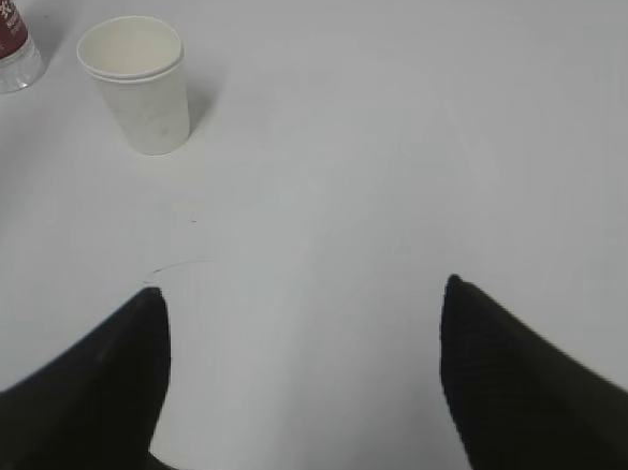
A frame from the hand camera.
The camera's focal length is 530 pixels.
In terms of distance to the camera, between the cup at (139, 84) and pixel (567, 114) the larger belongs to pixel (567, 114).
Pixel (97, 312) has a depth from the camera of 0.36 m.
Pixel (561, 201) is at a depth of 0.42 m.
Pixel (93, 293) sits 0.36 m from the camera.
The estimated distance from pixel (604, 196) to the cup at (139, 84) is 0.36 m.
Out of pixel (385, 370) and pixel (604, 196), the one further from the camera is pixel (604, 196).
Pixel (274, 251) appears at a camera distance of 0.38 m.
